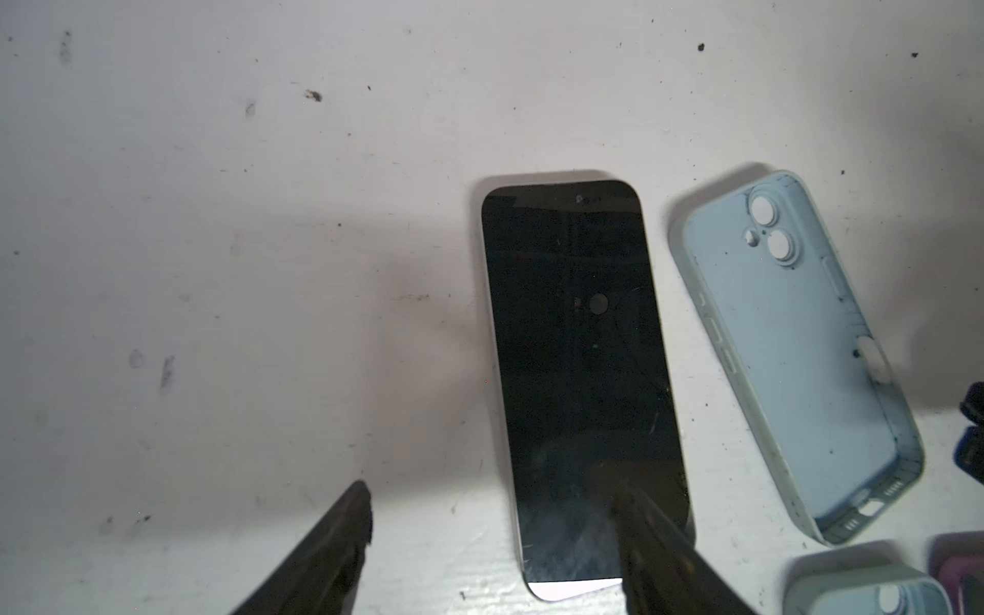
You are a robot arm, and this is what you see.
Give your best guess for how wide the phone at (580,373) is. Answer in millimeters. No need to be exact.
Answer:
Probably around 70 millimetres.
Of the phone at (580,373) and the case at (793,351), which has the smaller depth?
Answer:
The phone is closest.
